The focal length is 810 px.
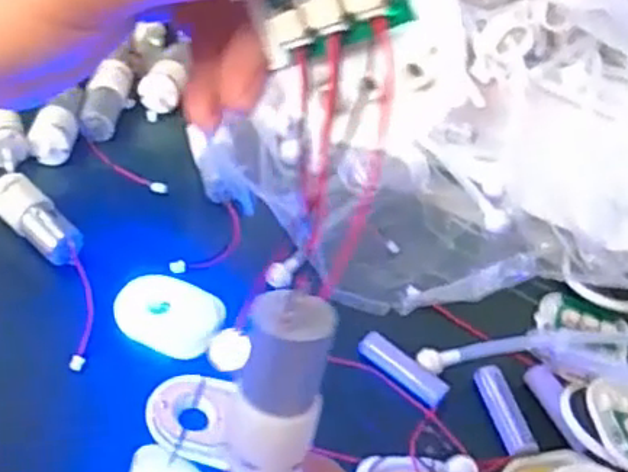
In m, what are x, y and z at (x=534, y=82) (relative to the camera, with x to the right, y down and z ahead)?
(0.142, -0.100, 0.586)

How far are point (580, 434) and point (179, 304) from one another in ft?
0.709

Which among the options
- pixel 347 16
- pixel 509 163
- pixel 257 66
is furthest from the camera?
pixel 509 163

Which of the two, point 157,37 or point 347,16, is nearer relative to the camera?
point 347,16

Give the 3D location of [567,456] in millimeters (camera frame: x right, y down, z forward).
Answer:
(125, 112, 427)

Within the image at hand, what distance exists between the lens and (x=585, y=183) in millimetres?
554

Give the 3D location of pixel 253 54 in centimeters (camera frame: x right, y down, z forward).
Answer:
(-1.6, -4.6, 21.2)

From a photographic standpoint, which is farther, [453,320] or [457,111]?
[457,111]

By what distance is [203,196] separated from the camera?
1.719ft

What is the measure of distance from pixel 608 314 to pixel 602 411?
0.263 feet

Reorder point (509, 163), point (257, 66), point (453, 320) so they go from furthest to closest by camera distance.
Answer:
point (509, 163)
point (453, 320)
point (257, 66)

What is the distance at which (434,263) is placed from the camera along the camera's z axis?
512 millimetres

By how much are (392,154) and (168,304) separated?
0.598 feet

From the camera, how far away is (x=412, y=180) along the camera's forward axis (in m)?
0.545

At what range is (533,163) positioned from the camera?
22.36 inches

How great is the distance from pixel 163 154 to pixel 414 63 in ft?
1.228

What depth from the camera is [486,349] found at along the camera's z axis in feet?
1.485

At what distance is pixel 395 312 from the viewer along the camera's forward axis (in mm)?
488

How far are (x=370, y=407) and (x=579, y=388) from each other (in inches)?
4.33

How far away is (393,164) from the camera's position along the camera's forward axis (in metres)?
0.542

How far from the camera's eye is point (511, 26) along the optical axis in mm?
581

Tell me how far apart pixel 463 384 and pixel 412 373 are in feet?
0.112

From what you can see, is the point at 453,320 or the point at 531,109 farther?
the point at 531,109
